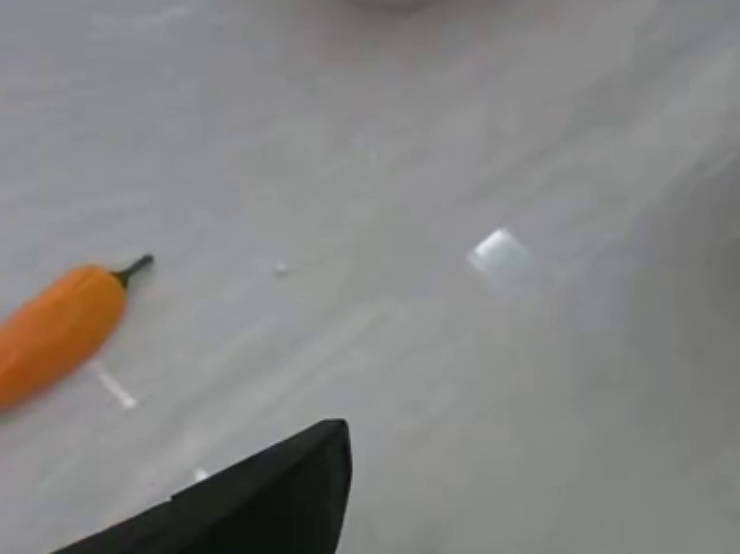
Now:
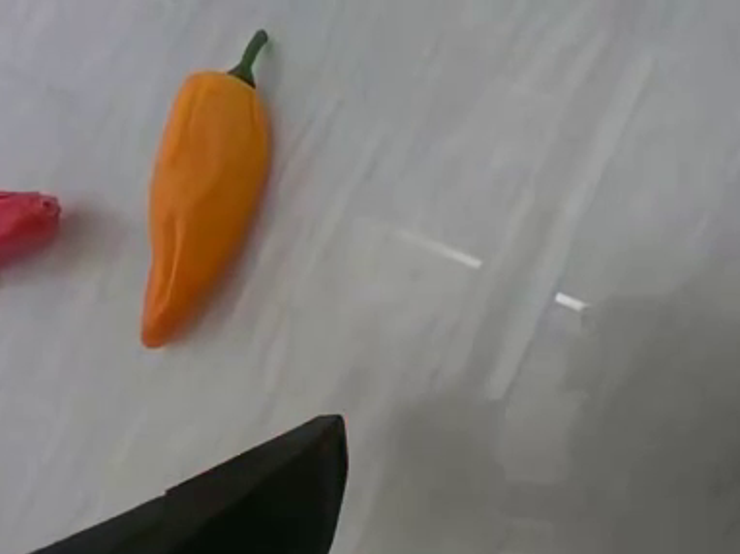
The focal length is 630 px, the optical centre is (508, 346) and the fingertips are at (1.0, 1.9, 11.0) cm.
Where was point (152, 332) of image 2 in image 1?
out of view
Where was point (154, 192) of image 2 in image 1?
[7, 324]
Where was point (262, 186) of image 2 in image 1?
[86, 354]
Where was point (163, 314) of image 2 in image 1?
out of view
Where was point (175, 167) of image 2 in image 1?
[37, 316]
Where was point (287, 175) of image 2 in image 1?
[110, 356]
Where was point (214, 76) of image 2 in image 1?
[103, 271]
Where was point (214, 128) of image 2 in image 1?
[80, 304]
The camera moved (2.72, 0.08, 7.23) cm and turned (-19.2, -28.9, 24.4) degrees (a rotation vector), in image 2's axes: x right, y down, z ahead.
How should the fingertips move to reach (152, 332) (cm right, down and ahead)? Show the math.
In image 1: out of view, so can't triangulate
Depth by eye ≈ 12.6 cm
Right of the camera = (x - centre x) * depth / focal length = (152 - 508) * 12.6 / 630 = -7.1 cm
Down from the camera = (y - centre y) * depth / focal length = (332 - 346) * 12.6 / 630 = -0.3 cm
From the fingertips = (right, down, depth) - fingertips = (-7.1, -0.3, 12.6) - (1.0, 1.9, 11.0) = (-8.1, -2.2, 1.6) cm
Would the fingertips close on that exact spot? no
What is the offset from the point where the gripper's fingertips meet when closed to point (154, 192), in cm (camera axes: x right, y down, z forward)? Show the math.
In image 1: (7, 324)
Lens distortion: small
Without the rotation = (7, 324) rotated by (19.2, 28.9, -24.4) degrees = (378, 247)
Parallax in x = 378 - 154 = 224 px
Pixels from centre = 378 - 508 = -130 px
Depth = (focal length * move right - pixels from centre * move ahead) / parallax = (630 * 2.72 - (-130) * 7.23) / 224 = (1713.6 - (-939.9)) / 224 = 2653.5 / 224 = 11.8 cm
Right of the camera = (x - centre x) * depth / focal length = (154 - 508) * 11.8 / 630 = -6.6 cm
Down from the camera = (y - centre y) * depth / focal length = (192 - 346) * 11.8 / 630 = -2.9 cm
From the fingertips = (right, down, depth) - fingertips = (-6.6, -2.9, 11.8) - (1.0, 1.9, 11.0) = (-7.6, -4.8, 0.8) cm
Would the fingertips close on that exact spot? no
